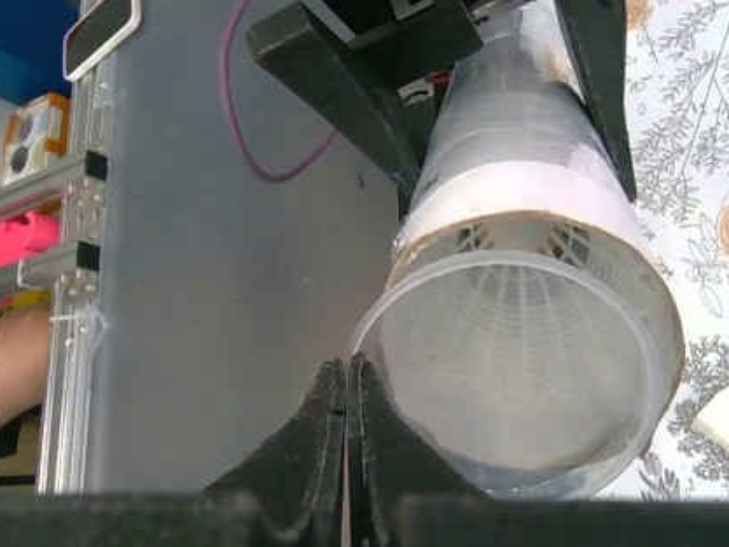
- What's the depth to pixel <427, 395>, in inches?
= 6.4
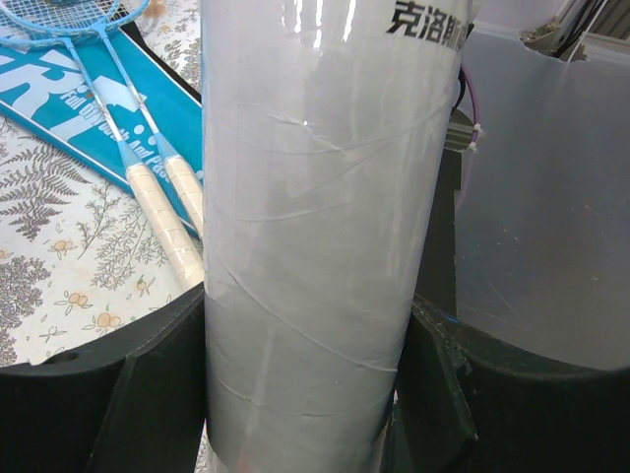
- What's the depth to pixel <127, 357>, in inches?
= 2.9
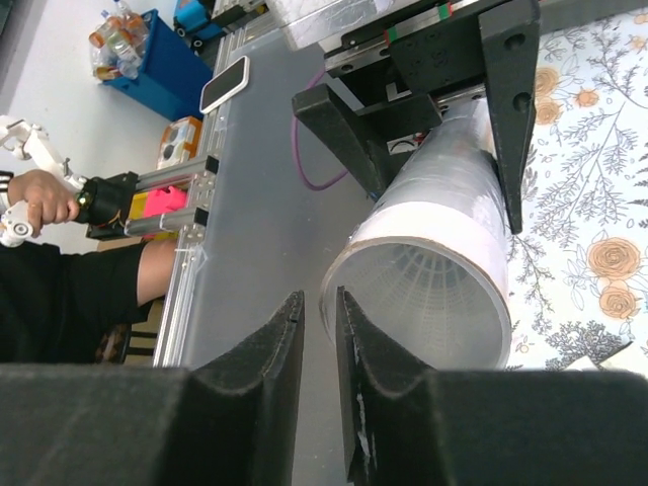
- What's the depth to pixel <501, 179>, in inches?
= 8.4
